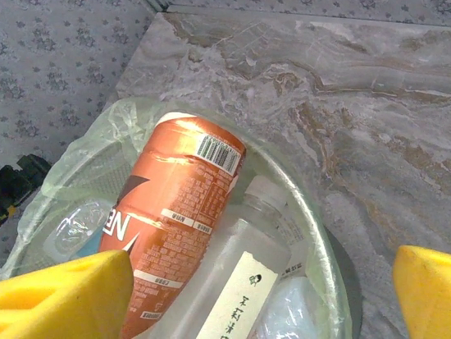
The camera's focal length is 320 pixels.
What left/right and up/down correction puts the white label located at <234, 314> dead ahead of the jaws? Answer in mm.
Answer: left 16 mm / down 97 mm
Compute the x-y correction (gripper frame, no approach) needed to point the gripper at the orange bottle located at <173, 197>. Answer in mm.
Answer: left 45 mm / down 23 mm
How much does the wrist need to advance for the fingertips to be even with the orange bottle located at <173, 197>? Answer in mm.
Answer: ~66 mm
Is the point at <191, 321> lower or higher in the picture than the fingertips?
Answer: lower
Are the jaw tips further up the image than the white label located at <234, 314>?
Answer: yes
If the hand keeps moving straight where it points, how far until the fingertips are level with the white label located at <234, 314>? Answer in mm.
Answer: ~55 mm
